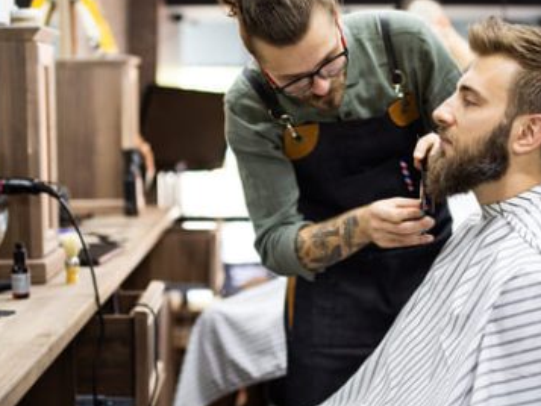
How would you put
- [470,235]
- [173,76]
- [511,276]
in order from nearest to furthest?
[511,276]
[470,235]
[173,76]

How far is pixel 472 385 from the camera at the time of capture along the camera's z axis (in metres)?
1.37

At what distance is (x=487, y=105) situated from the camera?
60.9 inches

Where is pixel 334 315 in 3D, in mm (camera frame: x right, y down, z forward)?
(145, 256, 1953)

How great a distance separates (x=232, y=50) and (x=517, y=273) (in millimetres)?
6603

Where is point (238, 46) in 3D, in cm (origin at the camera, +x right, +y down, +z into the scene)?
(-29, -144, 767)

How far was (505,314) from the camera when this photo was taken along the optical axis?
54.5 inches

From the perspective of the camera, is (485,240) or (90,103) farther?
(90,103)

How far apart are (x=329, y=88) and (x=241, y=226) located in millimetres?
3104

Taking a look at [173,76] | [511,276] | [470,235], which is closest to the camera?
[511,276]

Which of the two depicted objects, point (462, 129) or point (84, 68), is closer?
point (462, 129)

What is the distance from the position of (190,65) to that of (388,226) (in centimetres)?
629

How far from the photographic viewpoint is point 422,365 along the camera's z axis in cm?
157

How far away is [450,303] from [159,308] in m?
0.81

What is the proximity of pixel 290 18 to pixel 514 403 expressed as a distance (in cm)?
77

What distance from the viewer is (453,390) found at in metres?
1.38

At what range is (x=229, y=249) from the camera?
4708 mm

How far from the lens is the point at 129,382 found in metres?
1.91

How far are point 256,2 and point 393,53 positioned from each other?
0.40 meters

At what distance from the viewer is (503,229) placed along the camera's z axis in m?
1.55

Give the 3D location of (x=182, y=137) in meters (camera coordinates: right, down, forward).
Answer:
(-0.47, -0.35, 4.46)

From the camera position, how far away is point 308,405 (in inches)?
78.2

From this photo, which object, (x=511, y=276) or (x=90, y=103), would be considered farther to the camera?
(x=90, y=103)
